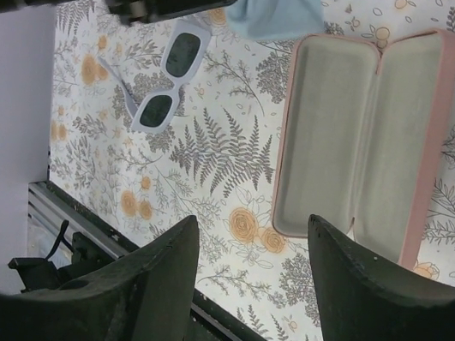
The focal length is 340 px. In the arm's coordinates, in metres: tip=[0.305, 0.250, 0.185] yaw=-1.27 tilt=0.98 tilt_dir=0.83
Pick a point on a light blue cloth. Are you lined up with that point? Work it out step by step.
Light blue cloth: at (273, 9)
Where the gripper would land, going straight down: (374, 192)
Error right in the picture ≈ -0.085 m
Error up in the picture ≈ 0.165 m
Picture right, in the arm's axes = (cos(yaw), sin(yaw)) = (cos(-1.27), sin(-1.27)) = (0.296, -0.955)
Picture up, in the arm's axes = (-sin(yaw), cos(yaw)) = (0.955, 0.296)
Move = error right × picture right + error up × picture up = -0.085 × (0.296, -0.955) + 0.165 × (0.955, 0.296) = (0.132, 0.130) m
New position = tip + move = (0.305, 0.250) + (0.132, 0.130) = (0.437, 0.380) m
Distance to move = √(0.132² + 0.130²) = 0.185 m
Lined up (within 0.02 m)? 0.185 ≥ 0.02, so no
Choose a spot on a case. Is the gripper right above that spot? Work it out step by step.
Case: at (365, 123)
Where the gripper would land, going straight down: (374, 192)
Error right in the picture ≈ -0.006 m
Error up in the picture ≈ 0.057 m
Picture right, in the arm's axes = (cos(yaw), sin(yaw)) = (cos(-1.27), sin(-1.27)) = (0.296, -0.955)
Picture up, in the arm's axes = (-sin(yaw), cos(yaw)) = (0.955, 0.296)
Move = error right × picture right + error up × picture up = -0.006 × (0.296, -0.955) + 0.057 × (0.955, 0.296) = (0.053, 0.023) m
New position = tip + move = (0.305, 0.250) + (0.053, 0.023) = (0.358, 0.273) m
Distance to move = √(0.053² + 0.023²) = 0.058 m
Lined up (within 0.02 m)? 0.058 ≥ 0.02, so no
